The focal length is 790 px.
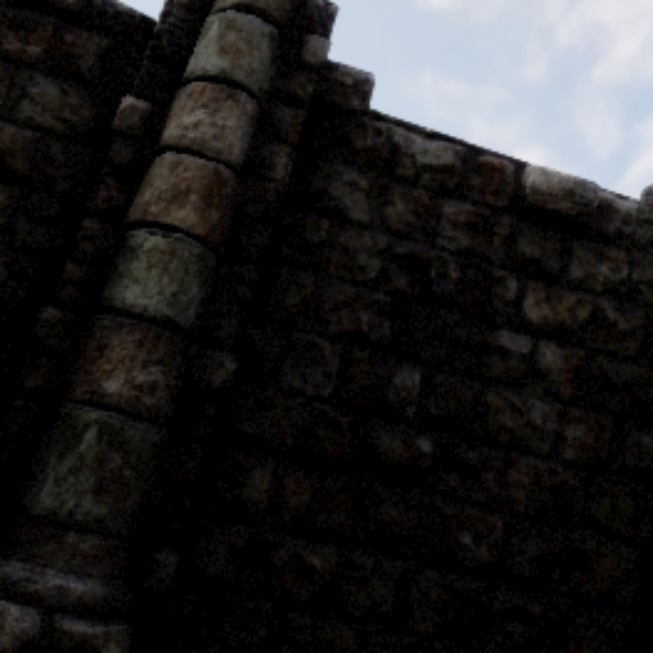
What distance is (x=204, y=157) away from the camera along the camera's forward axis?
541 centimetres

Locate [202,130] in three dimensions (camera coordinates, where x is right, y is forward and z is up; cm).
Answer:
(-89, 542, 138)

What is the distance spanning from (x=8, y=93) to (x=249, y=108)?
182 cm

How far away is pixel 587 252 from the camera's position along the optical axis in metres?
6.79

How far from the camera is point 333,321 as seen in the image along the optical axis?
6.06m

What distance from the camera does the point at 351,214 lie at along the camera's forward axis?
628 centimetres

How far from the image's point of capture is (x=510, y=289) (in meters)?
6.53

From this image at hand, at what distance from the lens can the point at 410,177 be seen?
6.49 m

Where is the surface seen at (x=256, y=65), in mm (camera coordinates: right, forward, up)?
(-534, 5718, 1934)

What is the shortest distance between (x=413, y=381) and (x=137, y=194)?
2.48 m

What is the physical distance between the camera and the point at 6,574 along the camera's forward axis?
445 cm

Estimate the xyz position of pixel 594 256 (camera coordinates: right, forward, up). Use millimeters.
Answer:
(2193, 6803, 608)

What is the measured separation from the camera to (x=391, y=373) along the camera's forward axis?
6.10 metres

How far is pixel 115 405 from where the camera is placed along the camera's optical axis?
483 cm
